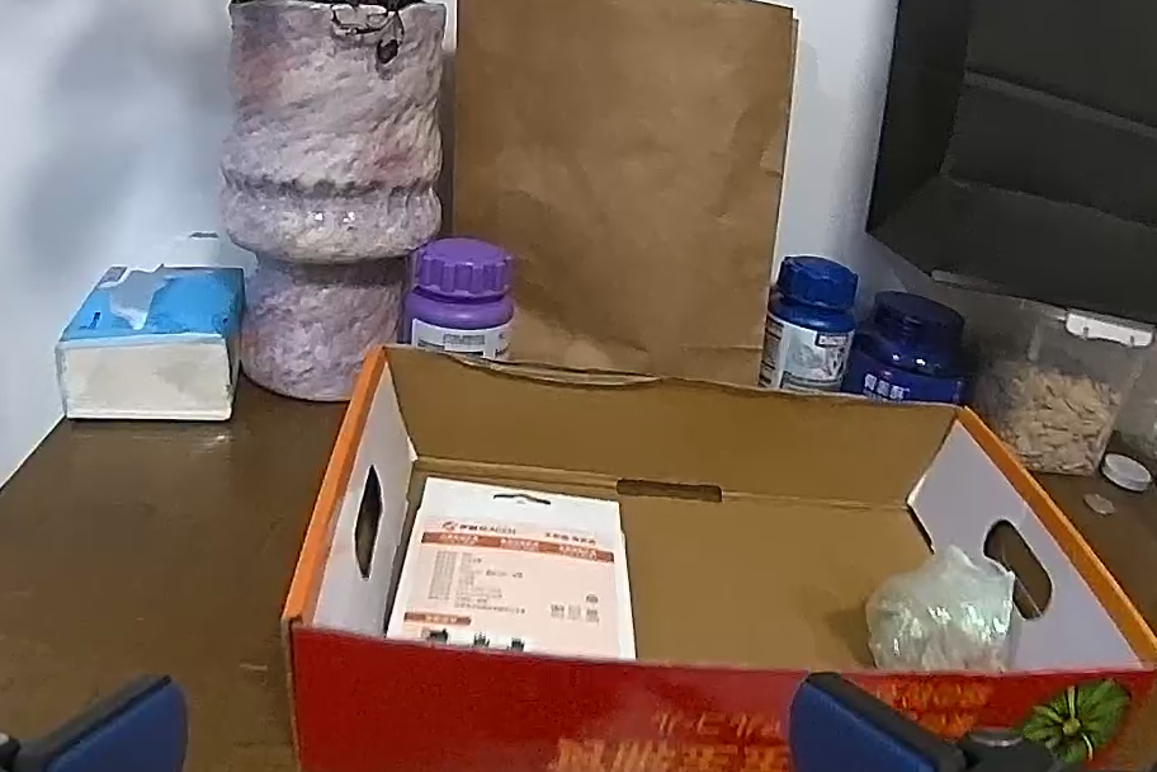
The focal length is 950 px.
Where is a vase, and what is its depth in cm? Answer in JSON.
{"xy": [330, 160], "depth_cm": 48.3}
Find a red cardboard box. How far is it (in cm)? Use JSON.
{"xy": [766, 509], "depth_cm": 49.8}
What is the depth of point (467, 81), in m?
0.536
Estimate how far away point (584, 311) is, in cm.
56.9
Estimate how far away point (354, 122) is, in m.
0.478
